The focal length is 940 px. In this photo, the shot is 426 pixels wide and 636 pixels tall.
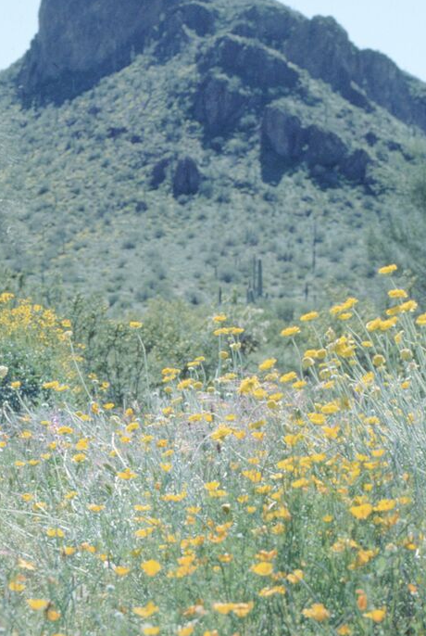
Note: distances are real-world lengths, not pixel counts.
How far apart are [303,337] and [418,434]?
30.7 feet

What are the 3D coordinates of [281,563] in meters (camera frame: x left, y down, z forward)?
(-0.21, 0.74, 2.85)

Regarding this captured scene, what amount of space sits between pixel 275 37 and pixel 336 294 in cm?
4213

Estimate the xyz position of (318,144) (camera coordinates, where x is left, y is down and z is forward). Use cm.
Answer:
(-516, -855, 4670)

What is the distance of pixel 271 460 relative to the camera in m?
4.00

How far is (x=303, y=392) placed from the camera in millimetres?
4805

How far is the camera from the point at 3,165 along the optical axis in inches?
703

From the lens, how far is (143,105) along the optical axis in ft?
167

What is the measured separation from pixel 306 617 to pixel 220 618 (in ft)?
1.04

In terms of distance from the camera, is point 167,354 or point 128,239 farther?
point 128,239

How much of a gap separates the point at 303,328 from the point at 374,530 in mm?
10492

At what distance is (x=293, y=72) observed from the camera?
53489 mm

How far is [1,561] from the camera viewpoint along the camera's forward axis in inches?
136

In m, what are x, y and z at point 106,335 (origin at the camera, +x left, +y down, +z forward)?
(1.37, 0.22, 12.07)

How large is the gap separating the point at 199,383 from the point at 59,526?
3.89 feet

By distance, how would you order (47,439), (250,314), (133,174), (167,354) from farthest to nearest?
(133,174), (250,314), (167,354), (47,439)

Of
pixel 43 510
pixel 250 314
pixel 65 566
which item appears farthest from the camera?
pixel 250 314

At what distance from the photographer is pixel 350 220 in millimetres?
41347

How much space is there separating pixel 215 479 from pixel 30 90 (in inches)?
2111

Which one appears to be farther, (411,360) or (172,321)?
(172,321)

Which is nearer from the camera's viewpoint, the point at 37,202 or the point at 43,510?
the point at 43,510

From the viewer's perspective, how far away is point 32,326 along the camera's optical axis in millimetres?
9238

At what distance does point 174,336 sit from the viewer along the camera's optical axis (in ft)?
42.8
